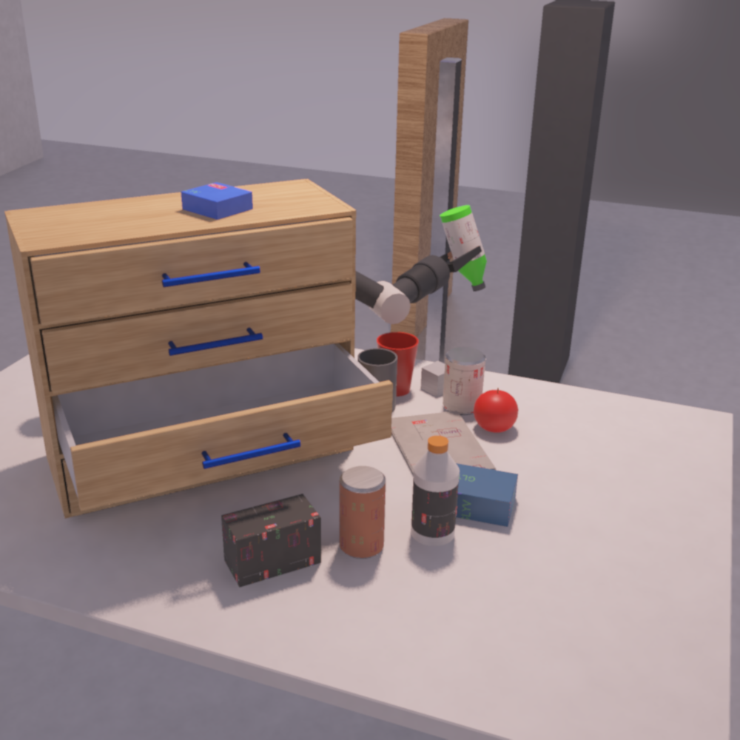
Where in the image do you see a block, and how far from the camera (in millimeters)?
(433,378), 1742 millimeters

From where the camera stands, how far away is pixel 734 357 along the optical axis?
3.716 meters

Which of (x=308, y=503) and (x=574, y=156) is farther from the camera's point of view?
(x=574, y=156)

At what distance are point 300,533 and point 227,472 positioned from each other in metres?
0.136

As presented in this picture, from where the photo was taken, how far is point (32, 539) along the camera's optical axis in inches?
52.48

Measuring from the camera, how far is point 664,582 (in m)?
1.272

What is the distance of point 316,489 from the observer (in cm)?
146.2

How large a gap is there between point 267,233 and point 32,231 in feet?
1.071

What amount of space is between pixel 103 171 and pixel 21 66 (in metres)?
0.881

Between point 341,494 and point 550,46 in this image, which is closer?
point 341,494

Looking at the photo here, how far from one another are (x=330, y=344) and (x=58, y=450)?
1.506 feet

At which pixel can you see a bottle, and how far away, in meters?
(465,243), 1.941 meters

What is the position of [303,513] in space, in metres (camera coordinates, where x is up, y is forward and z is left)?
(-0.201, 1.267, 0.094)

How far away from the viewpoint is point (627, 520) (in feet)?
4.594

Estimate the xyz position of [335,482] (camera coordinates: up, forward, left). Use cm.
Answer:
(-18.5, 148.0, 5.6)

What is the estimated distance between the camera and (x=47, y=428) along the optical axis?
135.5 cm

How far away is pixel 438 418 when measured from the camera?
1650mm

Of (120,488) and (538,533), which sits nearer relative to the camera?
(120,488)

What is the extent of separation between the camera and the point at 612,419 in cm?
168.3
